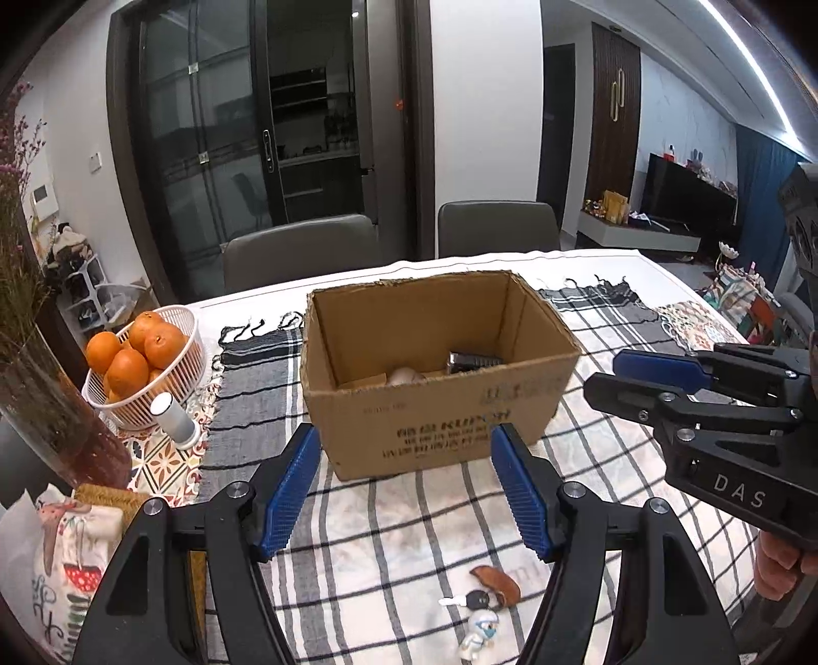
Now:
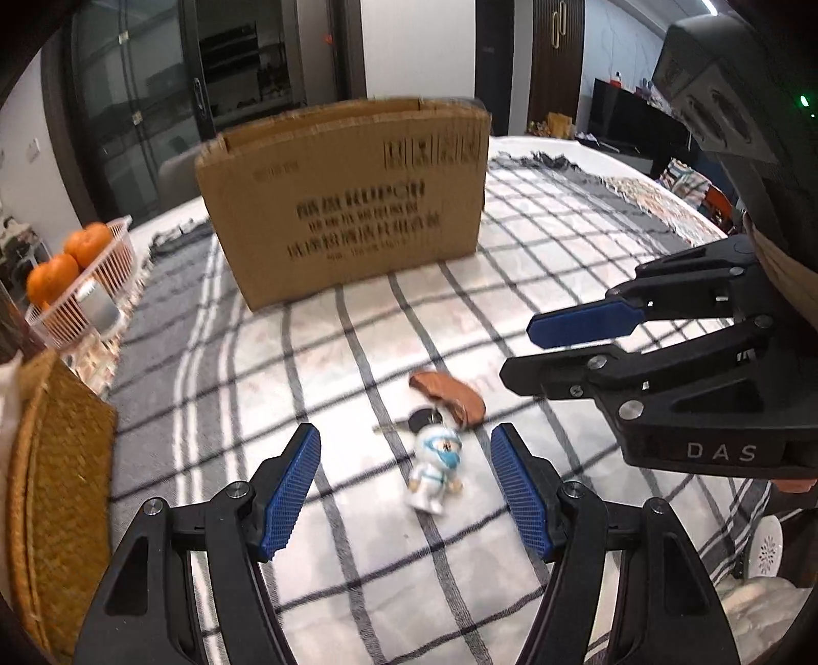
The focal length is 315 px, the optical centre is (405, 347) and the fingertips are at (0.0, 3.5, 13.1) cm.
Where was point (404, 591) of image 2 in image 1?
out of view
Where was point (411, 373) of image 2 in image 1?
[472, 564]
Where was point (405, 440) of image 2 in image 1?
[461, 611]
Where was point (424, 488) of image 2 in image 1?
[470, 648]
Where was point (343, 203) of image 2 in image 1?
[438, 427]
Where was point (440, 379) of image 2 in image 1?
[493, 573]
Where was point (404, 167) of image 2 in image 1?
[496, 402]
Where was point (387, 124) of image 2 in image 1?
[490, 374]
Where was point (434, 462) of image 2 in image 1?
[479, 634]
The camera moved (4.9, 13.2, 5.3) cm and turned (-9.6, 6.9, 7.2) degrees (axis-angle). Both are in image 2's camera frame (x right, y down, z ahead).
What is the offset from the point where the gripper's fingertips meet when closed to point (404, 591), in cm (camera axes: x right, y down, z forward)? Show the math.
Match in image 1: out of view, so can't triangulate
Estimated depth: about 13.2 cm
Right of the camera: about 0.0 cm
Down from the camera: about 13.1 cm
Offset = (right, down, depth) - fingertips = (0.0, 13.1, 13.2) - (0.0, 3.5, 13.1) = (0.0, 9.6, 0.1) cm
Between the fingers? no
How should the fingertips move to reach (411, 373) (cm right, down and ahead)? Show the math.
Match in image 1: (472, 564)
Lens distortion: too large to triangulate
Estimated depth: about 22.3 cm
Right of the camera = (x - centre x) * depth / focal length = (411 - 405) * 22.3 / 315 = 0.4 cm
Down from the camera = (y - centre y) * depth / focal length = (373 - 347) * 22.3 / 315 = 1.8 cm
Offset = (right, down, depth) - fingertips = (0.4, 1.8, 22.3) - (0.0, 3.5, 13.1) = (0.4, -1.7, 9.2) cm
Between the fingers? no
